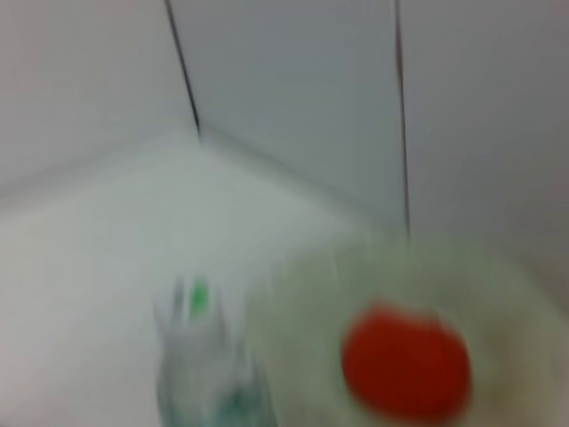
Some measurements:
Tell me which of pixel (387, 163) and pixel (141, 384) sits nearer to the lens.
pixel (141, 384)
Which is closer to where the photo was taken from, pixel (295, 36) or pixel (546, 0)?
pixel (546, 0)
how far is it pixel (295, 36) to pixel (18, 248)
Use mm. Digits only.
327
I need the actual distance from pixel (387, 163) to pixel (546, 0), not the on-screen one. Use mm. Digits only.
236
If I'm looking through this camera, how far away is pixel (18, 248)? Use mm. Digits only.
592
